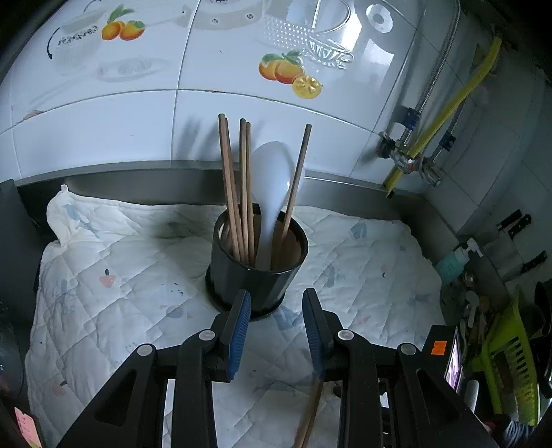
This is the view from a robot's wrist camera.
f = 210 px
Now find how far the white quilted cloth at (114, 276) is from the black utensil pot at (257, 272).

Approx. 22.0 centimetres.

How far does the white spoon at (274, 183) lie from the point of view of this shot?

Approx. 25.0 centimetres.

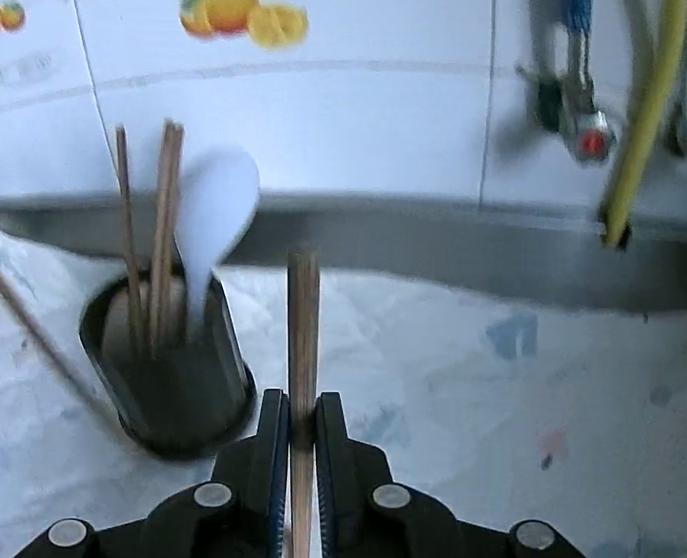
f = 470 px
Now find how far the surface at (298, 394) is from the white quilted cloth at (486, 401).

Approx. 26.4 centimetres.

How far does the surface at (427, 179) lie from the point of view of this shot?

Approx. 36.9 centimetres.

